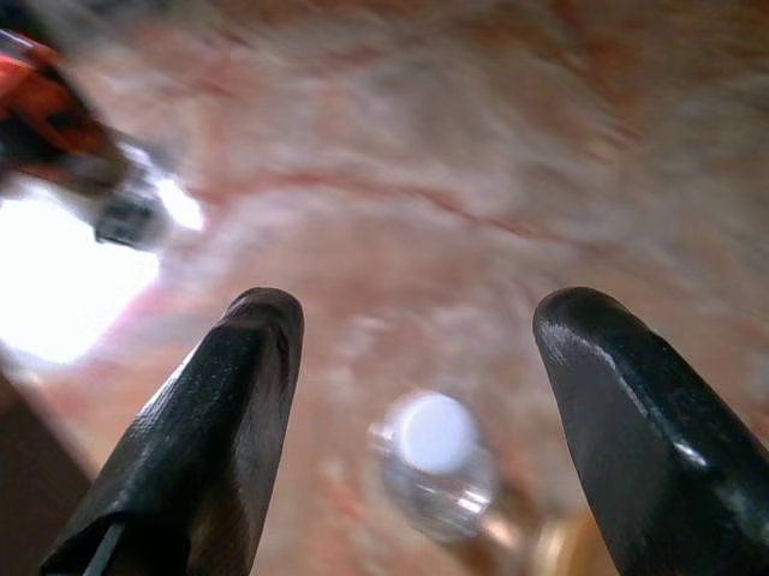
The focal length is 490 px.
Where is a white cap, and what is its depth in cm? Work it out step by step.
Pixel: (434, 429)
Opposite edges: (416, 468), (451, 398)
Size in pixels = √((451 − 416)² + (468 − 398)²) = 78 px
Real size ≈ 2.7 cm
Depth = focal length × real size ÷ size in pixels = 490 × 2.7 ÷ 78 = 17.0 cm
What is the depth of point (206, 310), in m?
0.366
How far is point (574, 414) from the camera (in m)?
0.088
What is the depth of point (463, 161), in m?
0.407
